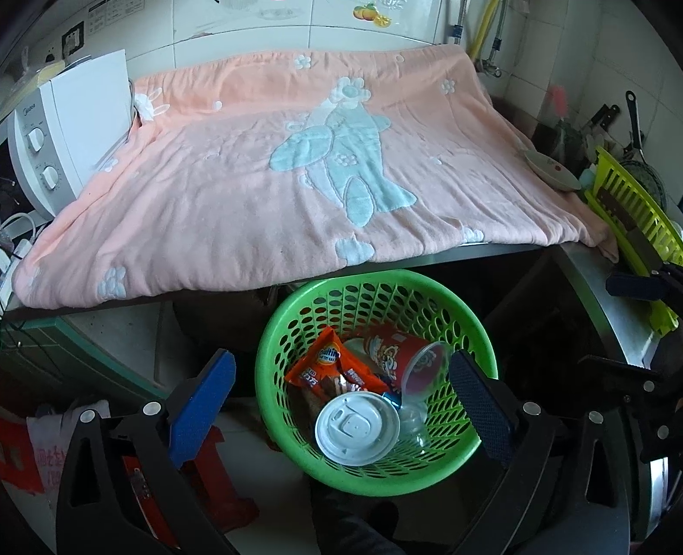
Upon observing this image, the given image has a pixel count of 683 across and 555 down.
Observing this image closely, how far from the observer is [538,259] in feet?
1.355

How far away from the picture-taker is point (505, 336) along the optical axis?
577 mm

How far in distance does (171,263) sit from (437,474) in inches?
12.83

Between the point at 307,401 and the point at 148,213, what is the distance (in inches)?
12.34

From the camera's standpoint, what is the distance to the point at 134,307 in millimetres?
452

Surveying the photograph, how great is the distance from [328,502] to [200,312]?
2.083ft

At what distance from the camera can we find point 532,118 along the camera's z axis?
0.536m

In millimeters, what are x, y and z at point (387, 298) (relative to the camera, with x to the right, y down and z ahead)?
(64, 28, 365)

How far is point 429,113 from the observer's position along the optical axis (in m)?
0.556

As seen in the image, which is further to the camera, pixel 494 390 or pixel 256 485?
pixel 256 485

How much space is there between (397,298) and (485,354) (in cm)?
14.2

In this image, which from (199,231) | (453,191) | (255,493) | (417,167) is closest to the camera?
(199,231)

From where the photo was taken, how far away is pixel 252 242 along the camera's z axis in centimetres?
25.1

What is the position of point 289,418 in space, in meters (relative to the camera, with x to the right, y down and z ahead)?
(-0.058, 0.156, 0.261)

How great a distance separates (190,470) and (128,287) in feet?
1.773

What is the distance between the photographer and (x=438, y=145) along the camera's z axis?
0.471 m

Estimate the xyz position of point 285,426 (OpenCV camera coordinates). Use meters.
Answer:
(-0.053, 0.143, 0.223)

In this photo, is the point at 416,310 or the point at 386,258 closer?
the point at 386,258

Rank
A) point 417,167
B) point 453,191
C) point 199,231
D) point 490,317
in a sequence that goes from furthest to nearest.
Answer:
point 490,317 → point 417,167 → point 453,191 → point 199,231

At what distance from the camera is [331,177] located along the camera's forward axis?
34.9 centimetres

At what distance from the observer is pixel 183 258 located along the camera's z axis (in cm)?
22.5

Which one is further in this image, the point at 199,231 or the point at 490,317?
the point at 490,317

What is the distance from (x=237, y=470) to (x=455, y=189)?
98.7 centimetres
